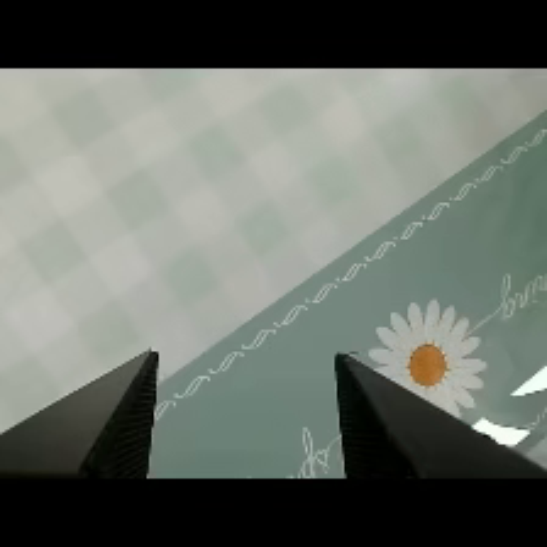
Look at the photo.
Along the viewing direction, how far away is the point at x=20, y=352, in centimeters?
I'd say 45.7 cm.
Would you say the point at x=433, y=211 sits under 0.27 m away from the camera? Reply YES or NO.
NO
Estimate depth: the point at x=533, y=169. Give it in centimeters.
I'd say 58.2 cm.
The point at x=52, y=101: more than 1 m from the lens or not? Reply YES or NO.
NO
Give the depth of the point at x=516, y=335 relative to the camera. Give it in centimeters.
The camera is 57.3 cm from the point at x=516, y=335.
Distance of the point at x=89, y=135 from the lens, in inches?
I'd estimate 18.5 in.
